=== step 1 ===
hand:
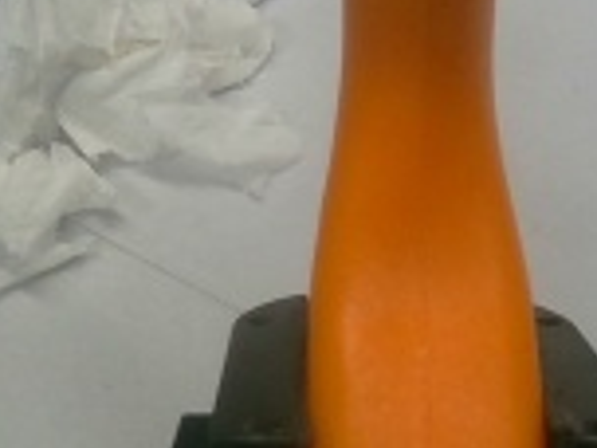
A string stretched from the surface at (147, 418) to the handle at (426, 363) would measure 15.6 centimetres.
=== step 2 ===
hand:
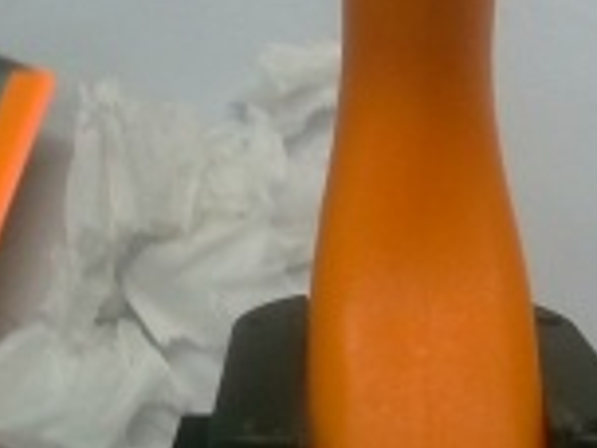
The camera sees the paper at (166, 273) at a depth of 26.3 centimetres.
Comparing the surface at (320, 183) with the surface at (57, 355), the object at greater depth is the surface at (320, 183).
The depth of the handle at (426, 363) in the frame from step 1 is 7.9 centimetres.
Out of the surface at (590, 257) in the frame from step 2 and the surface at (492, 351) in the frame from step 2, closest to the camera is the surface at (492, 351) in the frame from step 2.
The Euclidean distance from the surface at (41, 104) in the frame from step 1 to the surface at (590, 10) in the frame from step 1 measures 18.2 centimetres.
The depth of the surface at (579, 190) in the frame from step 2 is 27.0 centimetres.
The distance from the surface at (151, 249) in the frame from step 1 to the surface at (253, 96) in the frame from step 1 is 6.8 centimetres.
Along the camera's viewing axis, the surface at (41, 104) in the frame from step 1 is 28.8 centimetres out.
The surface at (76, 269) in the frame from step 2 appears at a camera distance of 25.5 centimetres.
